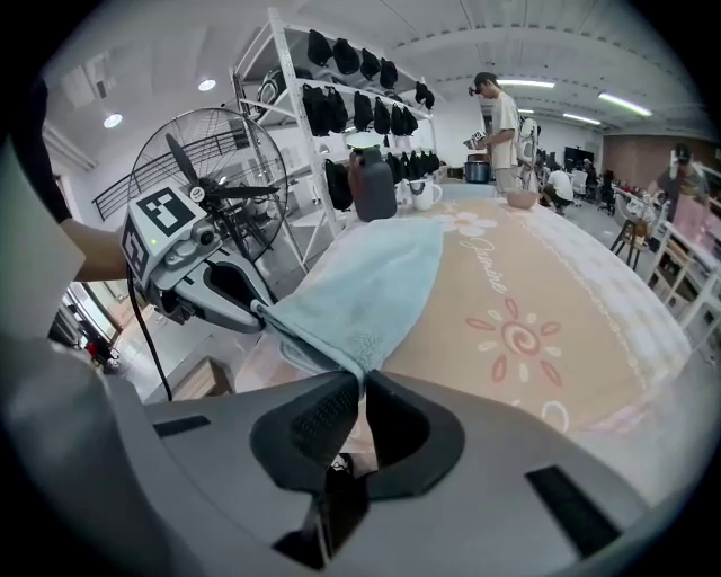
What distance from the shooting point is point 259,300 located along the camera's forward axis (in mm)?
182

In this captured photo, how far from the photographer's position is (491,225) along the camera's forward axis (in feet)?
1.119

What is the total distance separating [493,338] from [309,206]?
477.6cm

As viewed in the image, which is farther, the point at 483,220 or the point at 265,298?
the point at 483,220

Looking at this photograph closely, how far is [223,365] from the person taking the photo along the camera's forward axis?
1.030 m

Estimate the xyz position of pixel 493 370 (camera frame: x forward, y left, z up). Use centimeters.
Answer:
(12.3, -11.7, -7.6)

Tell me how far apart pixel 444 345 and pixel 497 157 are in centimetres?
171.3

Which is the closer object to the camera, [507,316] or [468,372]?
[468,372]

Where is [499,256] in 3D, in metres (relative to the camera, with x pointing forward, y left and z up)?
(0.247, -0.233, 0.052)

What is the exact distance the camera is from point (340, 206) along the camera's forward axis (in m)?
0.876

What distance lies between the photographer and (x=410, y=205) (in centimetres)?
58.7

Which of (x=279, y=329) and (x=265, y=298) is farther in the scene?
(x=265, y=298)

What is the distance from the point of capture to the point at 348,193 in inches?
31.78

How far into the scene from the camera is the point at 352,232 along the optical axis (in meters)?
0.468

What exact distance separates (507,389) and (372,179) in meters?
0.512

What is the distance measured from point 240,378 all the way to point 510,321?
335 mm

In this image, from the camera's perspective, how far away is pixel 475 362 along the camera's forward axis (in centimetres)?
13.5
